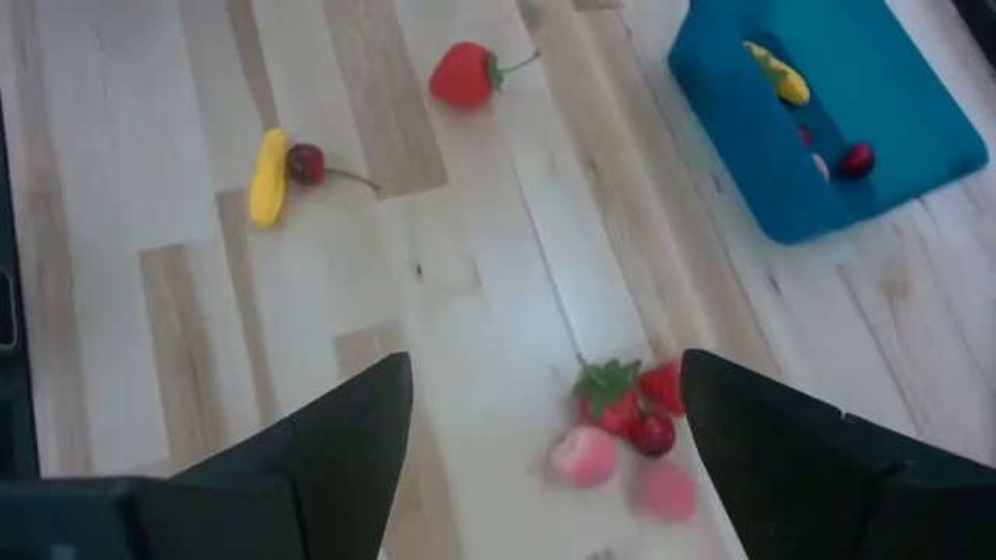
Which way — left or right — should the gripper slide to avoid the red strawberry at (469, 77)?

right

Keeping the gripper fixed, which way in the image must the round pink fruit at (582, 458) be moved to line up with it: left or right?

left

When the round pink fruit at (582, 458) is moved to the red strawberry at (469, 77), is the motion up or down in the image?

up

